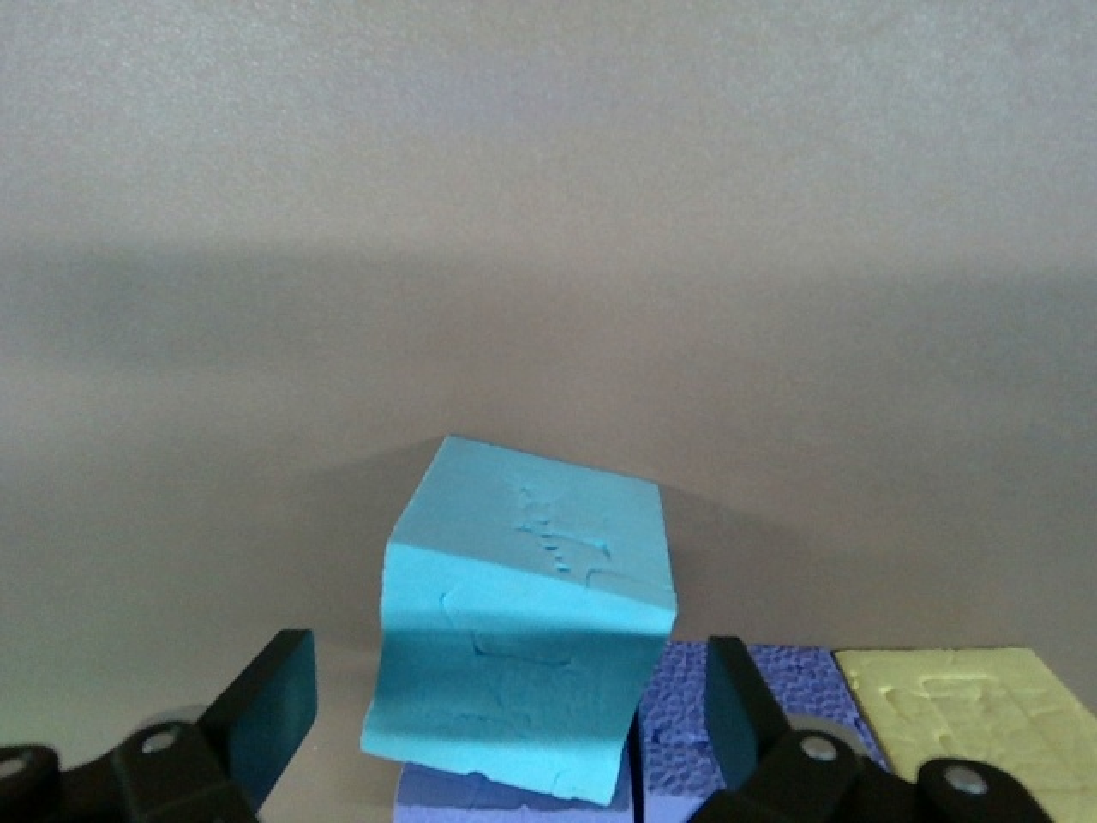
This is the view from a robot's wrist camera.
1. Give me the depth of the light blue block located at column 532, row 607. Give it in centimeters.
13.5 centimeters
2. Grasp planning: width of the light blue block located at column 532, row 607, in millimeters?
59 millimeters
